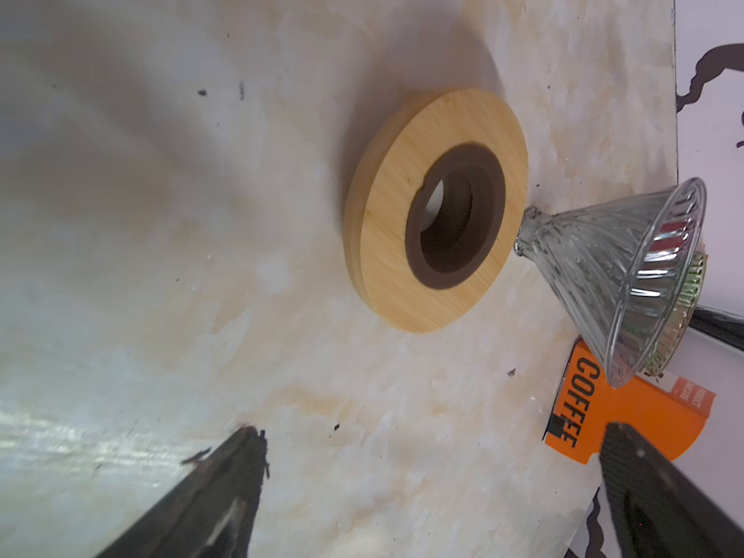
<question>If the round wooden collar and the orange pack lettered COFFEE exchange spots in this image, where does the orange pack lettered COFFEE sit relative to the round wooden collar, left or right?
Options: right | left</question>
<answer>left</answer>
<question>If the wrist camera were rolled a half turn about its viewing axis before the shot, which side of the round wooden collar would the orange pack lettered COFFEE appear on, left or right?
Options: left | right</question>
<answer>left</answer>
<question>After turning the picture upside down, would the orange pack lettered COFFEE end up nearer the bottom edge than the round wooden collar?
Options: no | yes</question>
<answer>no</answer>
<question>Were the two exactly the same model, which would appear tinier in this gripper's view, the round wooden collar or the orange pack lettered COFFEE?
Options: the round wooden collar | the orange pack lettered COFFEE</question>
<answer>the orange pack lettered COFFEE</answer>
<question>If a flash went off at the camera, which object would its light reach first, the orange pack lettered COFFEE or the round wooden collar?
Options: the round wooden collar | the orange pack lettered COFFEE</question>
<answer>the round wooden collar</answer>
